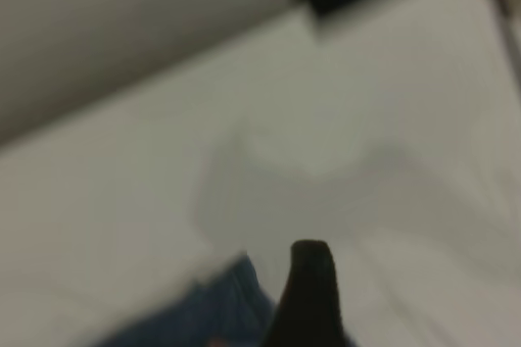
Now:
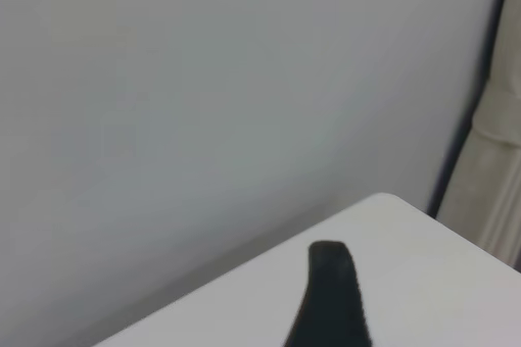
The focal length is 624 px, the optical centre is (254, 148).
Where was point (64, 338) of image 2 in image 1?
[25, 101]
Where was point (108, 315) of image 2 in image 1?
[81, 79]
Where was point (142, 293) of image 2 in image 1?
[124, 55]
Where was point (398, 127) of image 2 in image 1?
out of view
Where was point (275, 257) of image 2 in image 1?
[292, 25]
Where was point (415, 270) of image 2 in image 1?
[460, 54]
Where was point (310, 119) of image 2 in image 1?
out of view
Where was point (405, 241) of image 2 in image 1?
[450, 18]
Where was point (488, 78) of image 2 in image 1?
out of view
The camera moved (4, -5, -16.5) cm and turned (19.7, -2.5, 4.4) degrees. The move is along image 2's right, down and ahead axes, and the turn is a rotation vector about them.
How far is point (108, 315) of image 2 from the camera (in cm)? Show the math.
Match in image 1: (81, 79)
Lens distortion: small
Without the rotation = (81, 79) rotated by (-19.7, 2.5, -4.4) degrees = (110, 309)
Disparity in y = 309 - 315 = -6 px, too small to triangulate
Depth ~ 76.0 cm
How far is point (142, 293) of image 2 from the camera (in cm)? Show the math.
Match in image 1: (124, 55)
Lens distortion: small
Without the rotation = (124, 55) rotated by (-19.7, 2.5, -4.4) degrees = (153, 281)
Disparity in y = 281 - 293 = -12 px
Pixels from centre = 281 - 148 = 133 px
Depth = (focal length * move down - pixels from centre * move ahead) / disparity = (624 * (-5) - 133 * (-16.5)) / (-12) = (-3120 - (-2194.5)) / (-12) = -925.5 / (-12) = 77.1 cm
